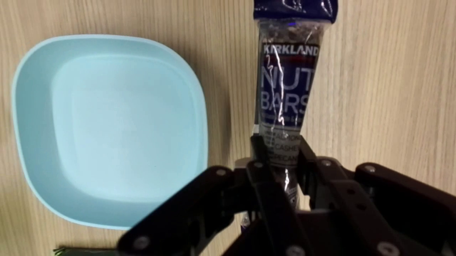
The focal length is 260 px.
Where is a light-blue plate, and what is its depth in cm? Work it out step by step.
Pixel: (124, 124)
Opposite edges: (107, 35), (113, 228)
Apparent size = √((113 - 107)² + (228 - 35)²) = 193 px
True size ≈ 19.0 cm
Distance from the camera = focal length · true size / apparent size = 260 · 19.0 / 193 = 25.6 cm
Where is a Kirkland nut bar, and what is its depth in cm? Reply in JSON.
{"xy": [288, 80], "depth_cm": 13.5}
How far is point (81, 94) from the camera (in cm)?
26.7
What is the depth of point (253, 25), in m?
0.24
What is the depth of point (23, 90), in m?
0.24
